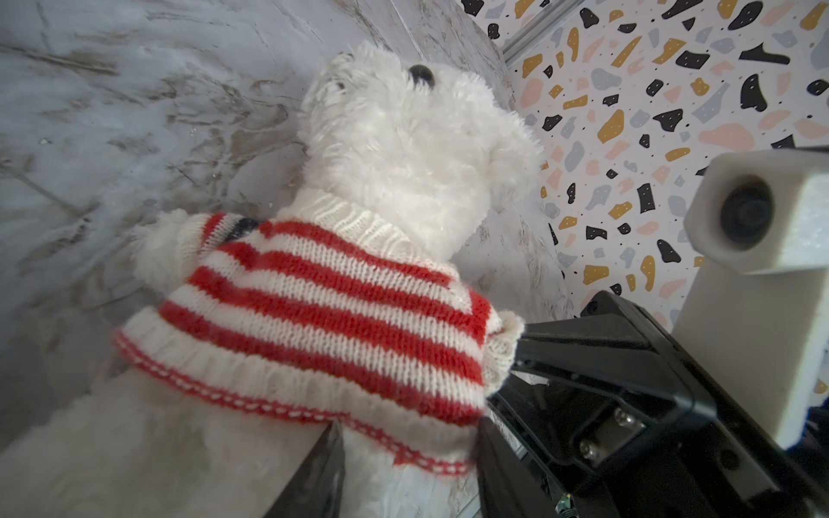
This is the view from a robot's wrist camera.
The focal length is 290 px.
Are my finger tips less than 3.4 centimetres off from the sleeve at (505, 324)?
No
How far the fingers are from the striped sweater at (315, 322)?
4.6 centimetres
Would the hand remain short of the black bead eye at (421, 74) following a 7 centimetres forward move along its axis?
Yes
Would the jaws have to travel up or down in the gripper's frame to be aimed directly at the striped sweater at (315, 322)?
Up
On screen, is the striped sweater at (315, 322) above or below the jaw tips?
Above
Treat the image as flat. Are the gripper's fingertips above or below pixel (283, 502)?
Above
